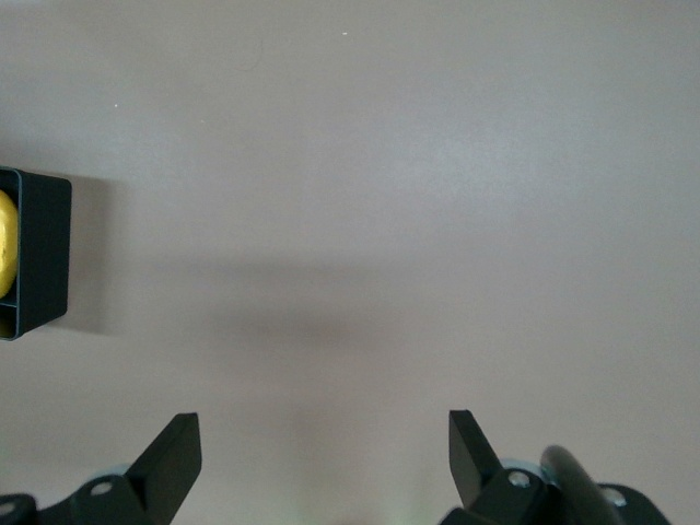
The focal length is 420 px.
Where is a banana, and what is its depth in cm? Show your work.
Location: (4, 246)
Edge pixels: (9, 197), (9, 290)
Apparent span = 290 - 197 = 93 px
Physical span ≈ 13.1 cm
Distance from the camera = focal length * physical span / apparent span = 420 * 13.1 / 93 = 59.2 cm
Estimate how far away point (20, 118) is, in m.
0.658
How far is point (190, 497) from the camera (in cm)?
72.3
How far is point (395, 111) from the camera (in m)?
0.597
